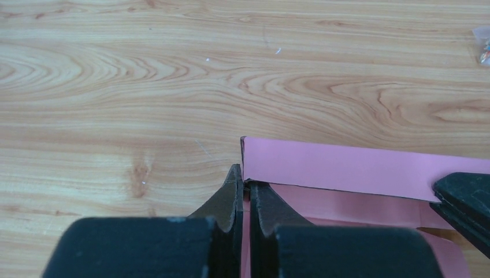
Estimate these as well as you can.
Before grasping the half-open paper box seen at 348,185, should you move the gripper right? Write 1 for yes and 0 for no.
1
